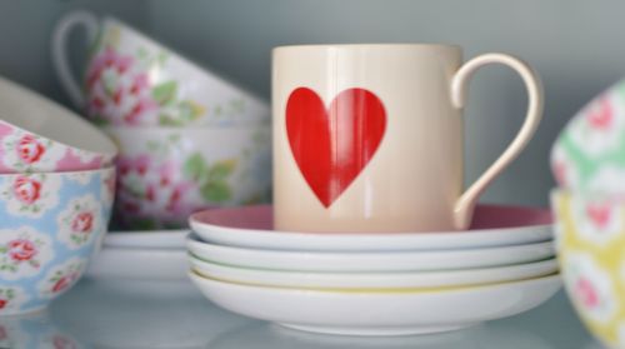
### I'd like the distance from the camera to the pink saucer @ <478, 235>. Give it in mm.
673 mm

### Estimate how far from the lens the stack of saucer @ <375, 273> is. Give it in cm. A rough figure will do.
67 cm

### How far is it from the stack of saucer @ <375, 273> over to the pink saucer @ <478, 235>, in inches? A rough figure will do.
2 in

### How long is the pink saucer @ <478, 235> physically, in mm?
152 mm

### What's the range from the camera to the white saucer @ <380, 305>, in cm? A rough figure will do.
67 cm

